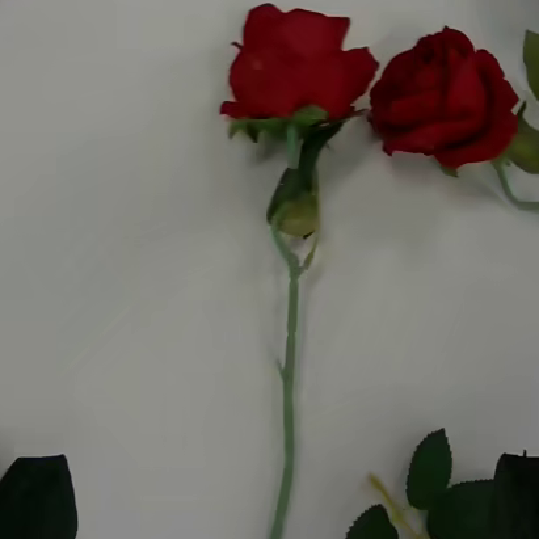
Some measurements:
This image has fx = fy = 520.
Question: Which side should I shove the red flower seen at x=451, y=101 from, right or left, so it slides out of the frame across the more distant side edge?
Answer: right

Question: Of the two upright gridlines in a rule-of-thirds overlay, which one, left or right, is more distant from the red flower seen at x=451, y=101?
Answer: left

